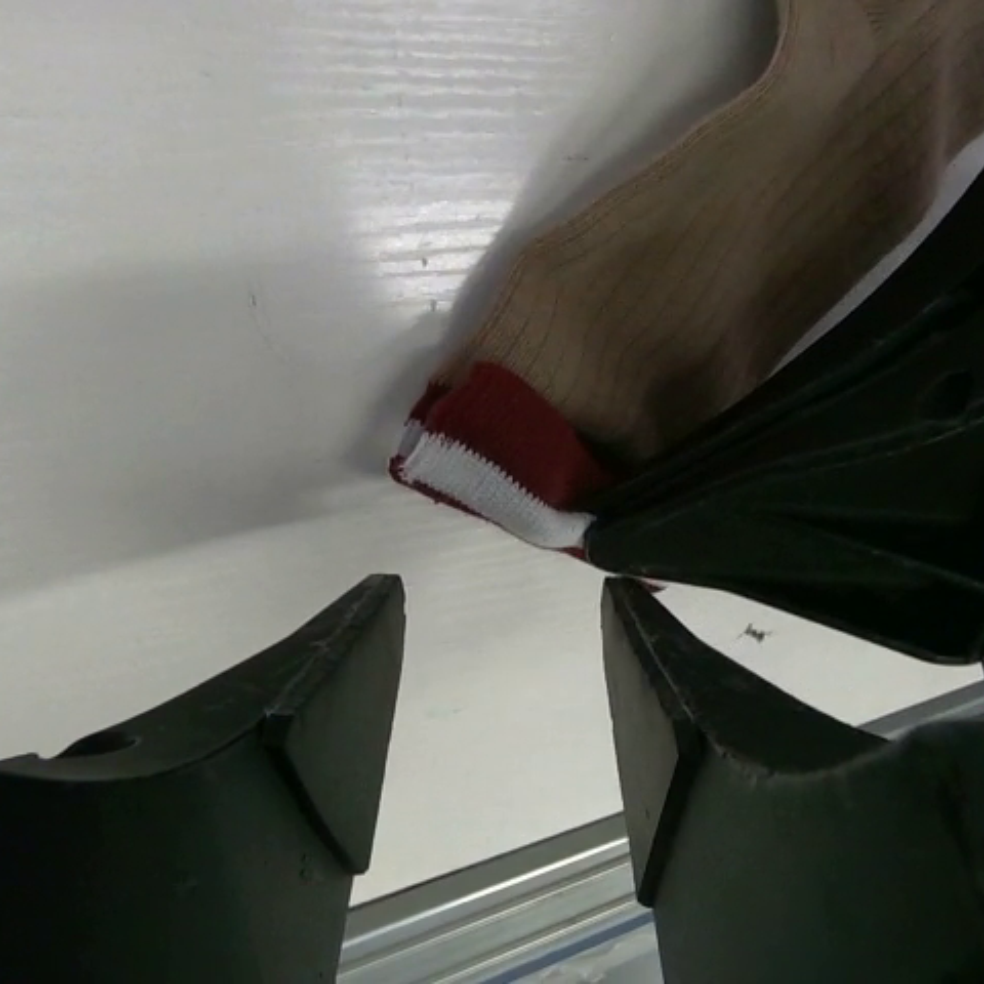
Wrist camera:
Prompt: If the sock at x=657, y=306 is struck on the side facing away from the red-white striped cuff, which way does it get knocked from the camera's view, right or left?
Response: left

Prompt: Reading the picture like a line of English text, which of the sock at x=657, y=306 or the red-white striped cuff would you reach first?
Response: the red-white striped cuff

